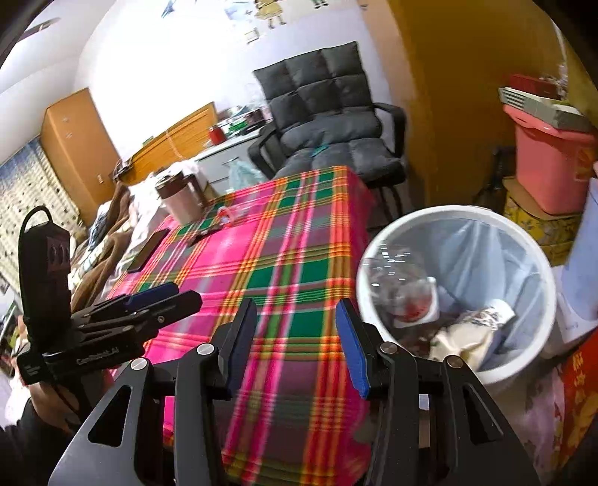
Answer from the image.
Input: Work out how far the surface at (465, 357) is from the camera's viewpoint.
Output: 150 millimeters.
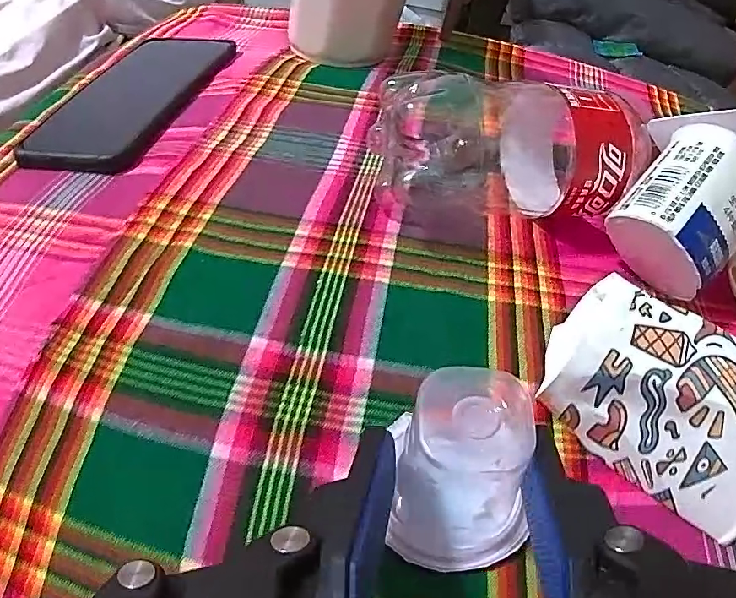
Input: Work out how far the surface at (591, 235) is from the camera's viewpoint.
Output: 219 millimeters.
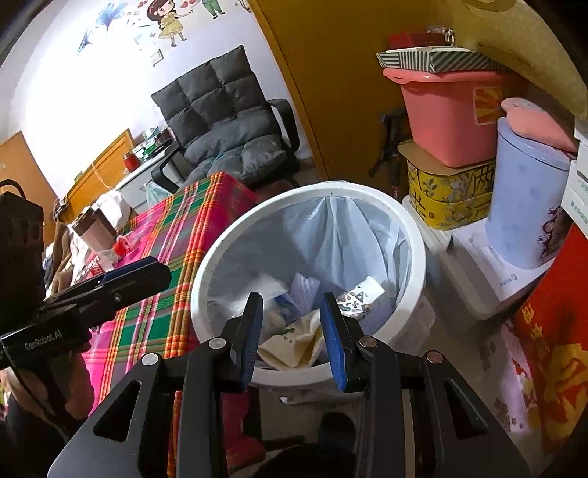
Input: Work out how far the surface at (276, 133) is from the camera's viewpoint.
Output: 801 millimeters.
